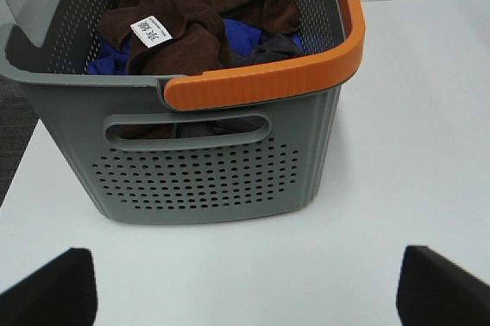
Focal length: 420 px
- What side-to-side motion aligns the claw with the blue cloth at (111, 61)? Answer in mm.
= left 142
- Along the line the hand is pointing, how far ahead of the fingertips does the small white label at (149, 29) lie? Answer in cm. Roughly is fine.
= 33
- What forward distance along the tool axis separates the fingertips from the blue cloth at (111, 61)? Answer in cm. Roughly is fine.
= 38
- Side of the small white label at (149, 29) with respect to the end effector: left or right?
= left
